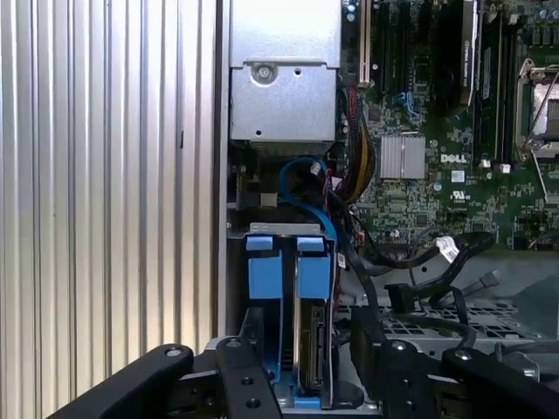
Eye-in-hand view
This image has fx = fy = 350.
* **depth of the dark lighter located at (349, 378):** Dark lighter not found
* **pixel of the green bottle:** No green bottle in view
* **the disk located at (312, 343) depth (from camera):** 0.226 m
